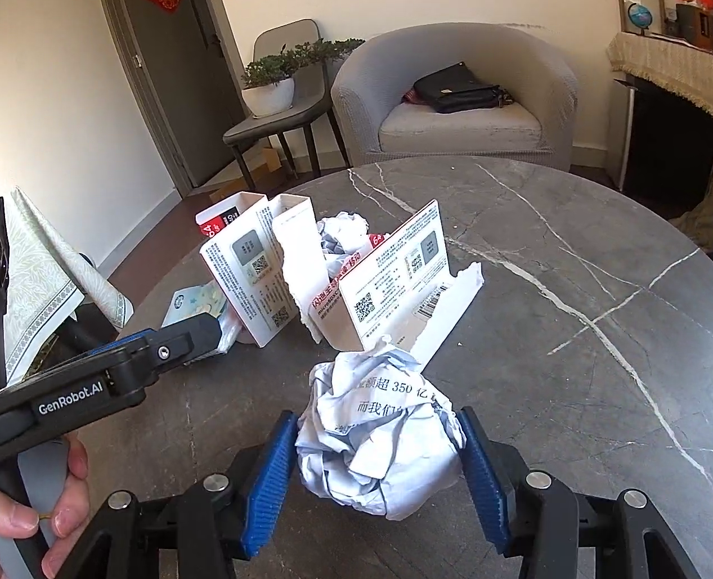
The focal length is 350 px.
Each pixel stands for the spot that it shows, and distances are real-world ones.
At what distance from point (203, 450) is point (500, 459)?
144mm

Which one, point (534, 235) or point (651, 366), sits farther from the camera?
point (534, 235)

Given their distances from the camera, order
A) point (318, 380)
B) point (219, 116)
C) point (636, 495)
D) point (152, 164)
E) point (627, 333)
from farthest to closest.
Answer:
point (219, 116) → point (152, 164) → point (627, 333) → point (318, 380) → point (636, 495)

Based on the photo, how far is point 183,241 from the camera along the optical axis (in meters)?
1.638

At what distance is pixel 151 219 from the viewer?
196.9 centimetres

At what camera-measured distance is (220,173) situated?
2349 millimetres

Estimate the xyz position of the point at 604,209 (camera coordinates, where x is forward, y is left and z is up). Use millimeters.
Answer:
(219, -195, 70)

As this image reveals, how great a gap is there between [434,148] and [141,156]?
1922 millimetres

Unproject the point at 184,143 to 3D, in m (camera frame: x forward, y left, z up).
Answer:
(2.081, 1.217, 1.059)

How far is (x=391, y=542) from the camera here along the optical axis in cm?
10.3

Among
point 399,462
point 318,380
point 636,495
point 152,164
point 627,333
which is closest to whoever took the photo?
point 636,495

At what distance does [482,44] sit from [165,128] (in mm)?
1980

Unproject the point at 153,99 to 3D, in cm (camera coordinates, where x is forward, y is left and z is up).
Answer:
(175.7, 135.9, 130.1)

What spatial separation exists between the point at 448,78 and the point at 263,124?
71.0 cm

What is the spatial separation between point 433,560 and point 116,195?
2.313 m

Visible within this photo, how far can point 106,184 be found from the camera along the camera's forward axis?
63.74 inches

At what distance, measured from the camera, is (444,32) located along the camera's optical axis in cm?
105.6

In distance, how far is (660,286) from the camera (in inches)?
6.01

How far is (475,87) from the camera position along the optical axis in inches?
38.42

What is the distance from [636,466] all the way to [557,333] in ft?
0.259

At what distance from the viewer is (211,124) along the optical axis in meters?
2.265
